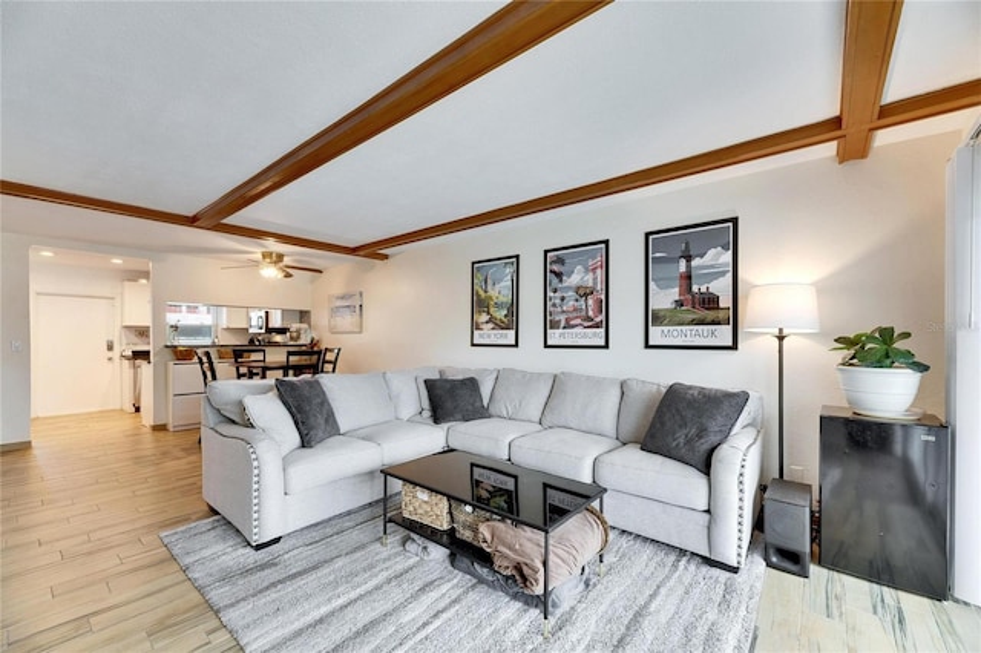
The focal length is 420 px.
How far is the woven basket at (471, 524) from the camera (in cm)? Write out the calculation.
Edges: (450, 500), (495, 519)
Physical size ≈ 26.1 cm
Apparent size = √((495 - 450)² + (519 - 500)²) = 49 px
Depth = focal length × physical size / apparent size = 420 × 26.1 / 49 = 223.7 cm
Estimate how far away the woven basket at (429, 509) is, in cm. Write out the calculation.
Edges: (400, 498), (451, 516)
Physical size ≈ 30.5 cm
Apparent size = √((451 - 400)² + (516 - 498)²) = 54 px
Depth = focal length × physical size / apparent size = 420 × 30.5 / 54 = 237.2 cm
